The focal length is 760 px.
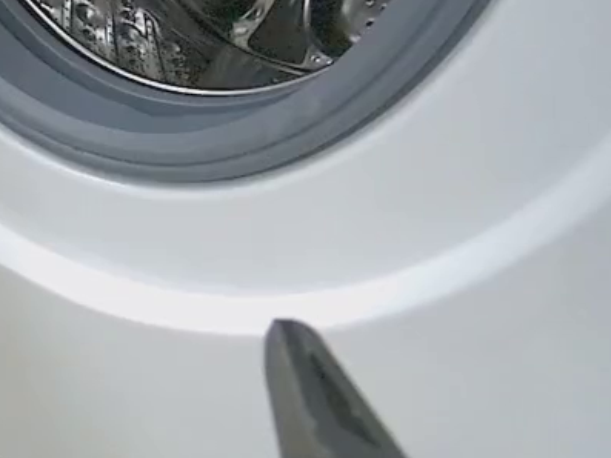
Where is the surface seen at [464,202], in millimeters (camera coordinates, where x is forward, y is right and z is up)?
(340, 63, 10)

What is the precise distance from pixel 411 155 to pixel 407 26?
0.176ft

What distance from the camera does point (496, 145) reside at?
0.326m

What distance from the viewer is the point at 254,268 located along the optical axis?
39.1 cm

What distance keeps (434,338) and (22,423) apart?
316 mm

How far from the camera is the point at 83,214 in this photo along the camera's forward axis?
413mm

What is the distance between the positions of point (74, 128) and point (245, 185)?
9.8 centimetres

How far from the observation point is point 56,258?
1.423 feet

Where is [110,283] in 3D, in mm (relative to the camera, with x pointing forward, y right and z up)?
(425, -110, -31)

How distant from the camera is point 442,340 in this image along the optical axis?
1.173 ft

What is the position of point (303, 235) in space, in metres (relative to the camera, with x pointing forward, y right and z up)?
(0.374, -0.001, -0.003)

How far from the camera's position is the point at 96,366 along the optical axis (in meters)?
0.452

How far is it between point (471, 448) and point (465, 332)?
6.9 centimetres

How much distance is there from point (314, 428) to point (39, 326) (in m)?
0.398

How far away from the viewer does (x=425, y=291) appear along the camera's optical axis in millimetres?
352

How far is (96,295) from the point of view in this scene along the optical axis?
0.425 metres

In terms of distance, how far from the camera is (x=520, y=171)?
327mm

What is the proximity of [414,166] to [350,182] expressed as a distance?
29 mm
